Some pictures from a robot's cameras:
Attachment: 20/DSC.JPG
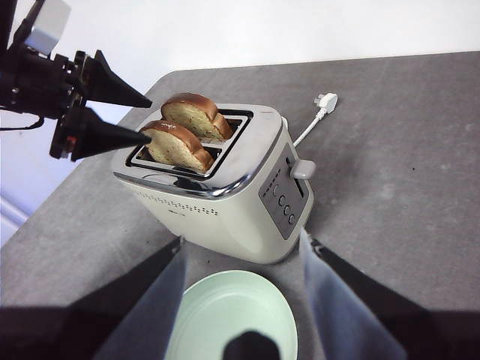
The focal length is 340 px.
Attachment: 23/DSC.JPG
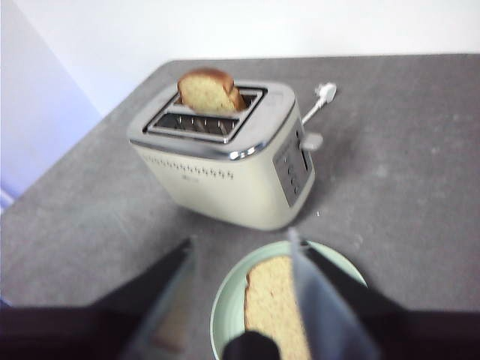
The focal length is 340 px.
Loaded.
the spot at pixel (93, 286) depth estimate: 56.7 cm
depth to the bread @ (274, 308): 42.6 cm
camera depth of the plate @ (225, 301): 47.0 cm
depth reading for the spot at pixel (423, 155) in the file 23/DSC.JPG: 53.3 cm
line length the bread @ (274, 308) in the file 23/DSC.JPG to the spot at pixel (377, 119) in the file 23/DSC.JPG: 39.0 cm
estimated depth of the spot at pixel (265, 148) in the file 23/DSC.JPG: 40.2 cm
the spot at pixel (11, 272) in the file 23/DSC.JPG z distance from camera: 65.1 cm
